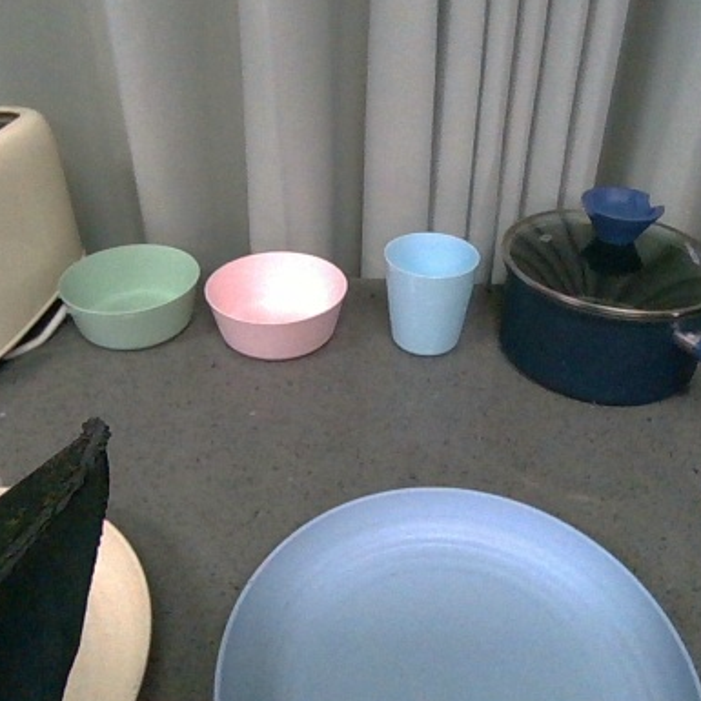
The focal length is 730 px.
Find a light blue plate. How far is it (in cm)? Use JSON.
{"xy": [459, 621], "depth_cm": 38.0}
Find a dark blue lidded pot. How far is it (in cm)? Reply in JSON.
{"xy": [616, 304], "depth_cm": 50.4}
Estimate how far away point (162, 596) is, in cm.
39.8
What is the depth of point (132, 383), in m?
0.560
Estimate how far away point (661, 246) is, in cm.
58.0
